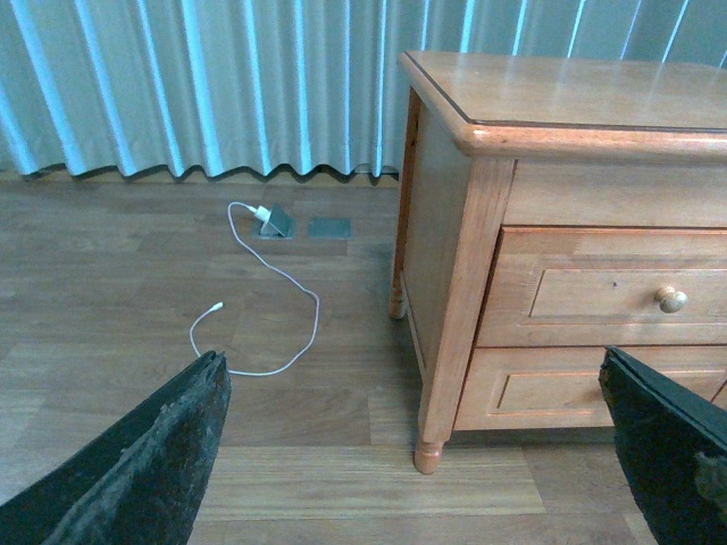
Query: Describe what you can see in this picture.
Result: A white cable is plugged into an outlet set in a wood-look floor, with pale blue-green curtains behind it, a wooden cabinet with drawers on the right, and two dark gripper fingers in the lower corners.
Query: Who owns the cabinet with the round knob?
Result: Can't tell from the photo.
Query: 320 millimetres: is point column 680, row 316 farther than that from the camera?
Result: Yes.
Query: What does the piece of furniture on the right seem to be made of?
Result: It looks like wood.
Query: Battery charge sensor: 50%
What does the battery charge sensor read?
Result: 50%
